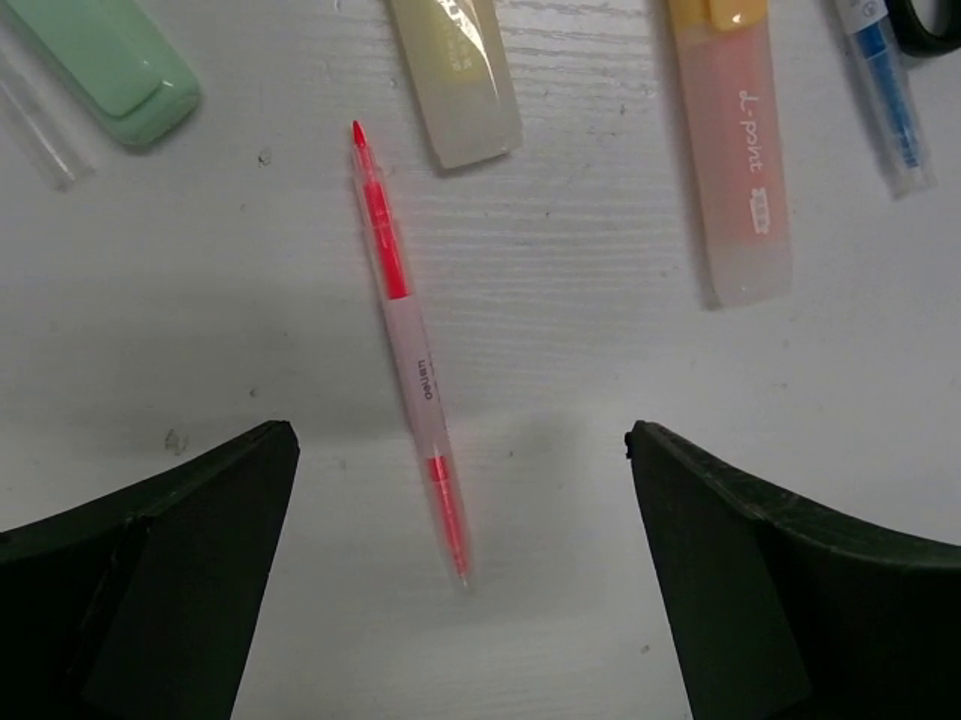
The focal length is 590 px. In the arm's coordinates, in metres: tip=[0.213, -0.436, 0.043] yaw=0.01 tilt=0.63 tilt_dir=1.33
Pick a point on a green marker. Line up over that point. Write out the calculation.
Green marker: at (105, 48)
Going straight down, the gripper lands at: (448, 398)
Offset right in the image ≈ -0.074 m
Offset up in the image ≈ 0.089 m
Image right, in the arm's axes = (cos(yaw), sin(yaw)) = (cos(0.01), sin(0.01)) = (1.000, 0.010)
Image up, in the arm's axes = (-sin(yaw), cos(yaw)) = (-0.010, 1.000)
Move = offset right · image right + offset up · image up = -0.074 · (1.000, 0.010) + 0.089 · (-0.010, 1.000) = (-0.075, 0.088) m
Target = tip + move = (0.213, -0.436) + (-0.075, 0.088) = (0.138, -0.348) m
Distance to move = √((-0.075)² + 0.088²) = 0.116 m
Lined up before the move (within 0.02 m)? 0.116 ≥ 0.02, so no
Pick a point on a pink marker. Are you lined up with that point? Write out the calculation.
Pink marker: at (401, 308)
Going straight down, the gripper lands at: (448, 398)
Offset right in the image ≈ -0.013 m
Offset up in the image ≈ 0.029 m
Image right, in the arm's axes = (cos(yaw), sin(yaw)) = (cos(0.01), sin(0.01)) = (1.000, 0.010)
Image up, in the arm's axes = (-sin(yaw), cos(yaw)) = (-0.010, 1.000)
Move = offset right · image right + offset up · image up = -0.013 · (1.000, 0.010) + 0.029 · (-0.010, 1.000) = (-0.013, 0.029) m
Target = tip + move = (0.213, -0.436) + (-0.013, 0.029) = (0.200, -0.407) m
Distance to move = √((-0.013)² + 0.029²) = 0.032 m
Lined up (within 0.02 m)? 0.032 ≥ 0.02, so no
